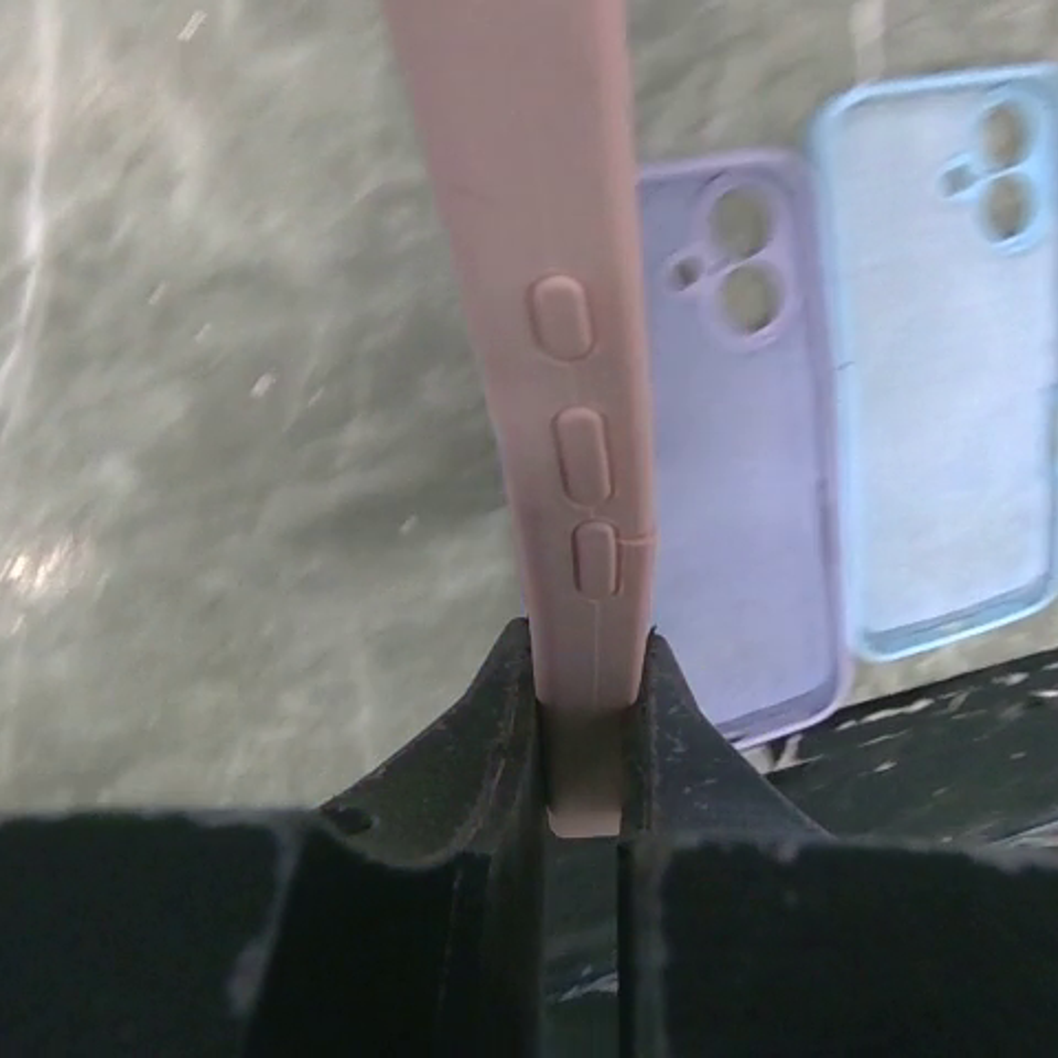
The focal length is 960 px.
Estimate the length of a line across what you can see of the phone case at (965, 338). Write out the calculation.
Actual span ≈ 15.4 cm
Endpoints: (946, 76), (988, 627)
Apparent span = √((988 − 946)² + (627 − 76)²) = 553 px
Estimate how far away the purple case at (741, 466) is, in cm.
25.3
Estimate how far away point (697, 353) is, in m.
0.231
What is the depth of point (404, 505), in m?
0.220
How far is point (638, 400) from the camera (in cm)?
8.3
